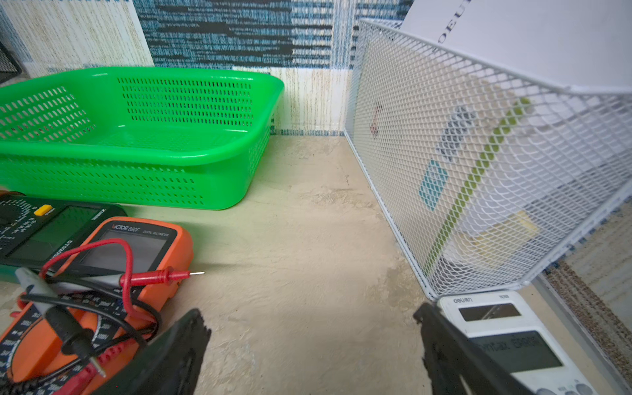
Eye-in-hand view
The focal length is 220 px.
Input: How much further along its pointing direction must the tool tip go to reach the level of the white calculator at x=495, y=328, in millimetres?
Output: Estimated 52 millimetres.
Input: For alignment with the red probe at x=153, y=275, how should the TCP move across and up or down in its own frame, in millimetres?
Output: Go 118 millimetres left and 34 millimetres down.
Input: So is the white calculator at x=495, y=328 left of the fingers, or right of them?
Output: Right, I think.
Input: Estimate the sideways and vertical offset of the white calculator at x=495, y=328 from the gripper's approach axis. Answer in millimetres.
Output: Move 145 millimetres right and 78 millimetres down.
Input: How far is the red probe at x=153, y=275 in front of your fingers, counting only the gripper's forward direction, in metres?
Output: Roughly 0.058 metres.
